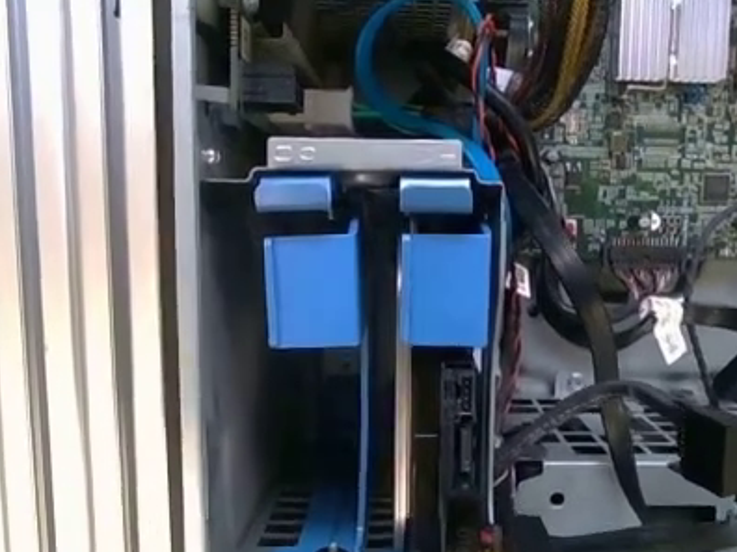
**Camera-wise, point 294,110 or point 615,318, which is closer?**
The nearer one is point 294,110.

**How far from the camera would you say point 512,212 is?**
About 21.5 centimetres from the camera.

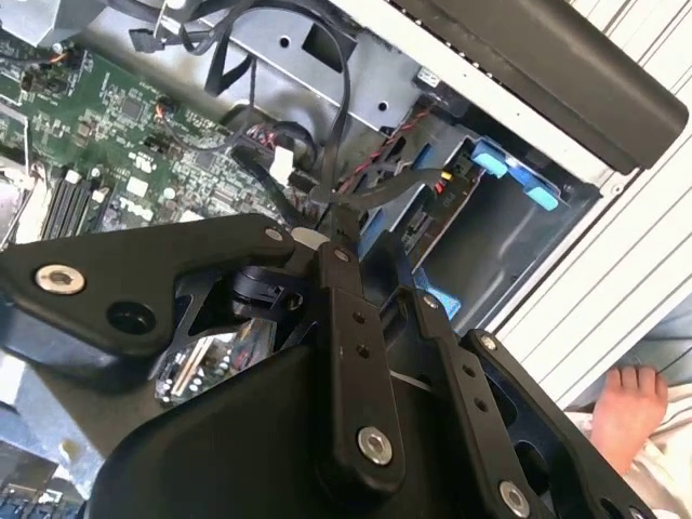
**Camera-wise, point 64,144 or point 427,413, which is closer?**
The nearer one is point 427,413.

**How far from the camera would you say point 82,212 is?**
About 31.0 centimetres from the camera.

